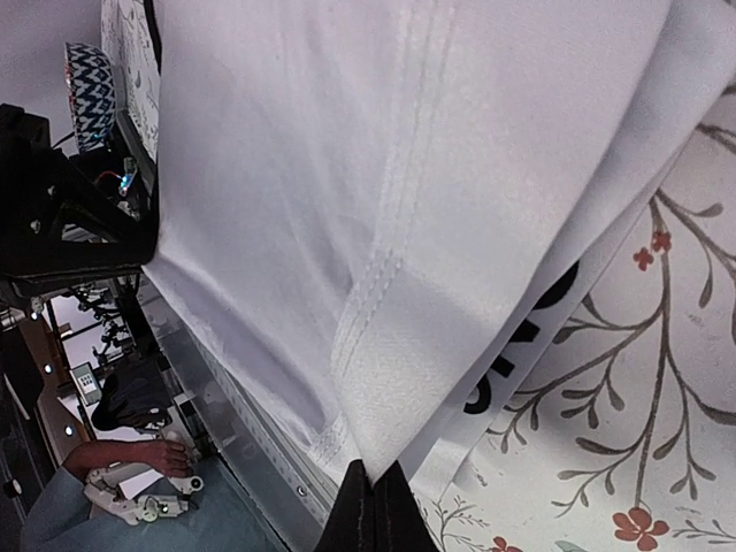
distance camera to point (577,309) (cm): 7
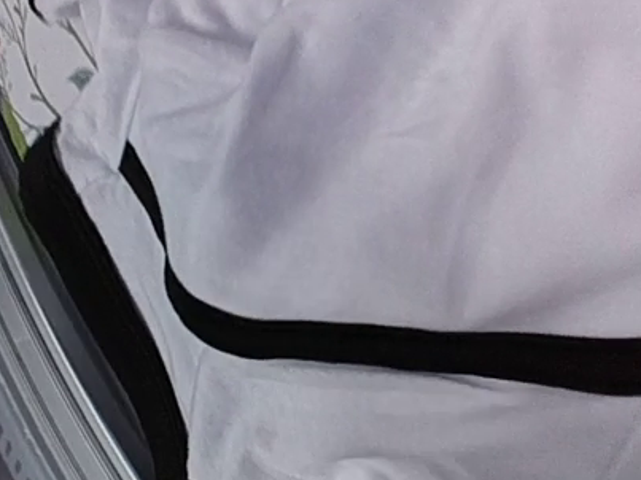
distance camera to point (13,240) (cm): 21
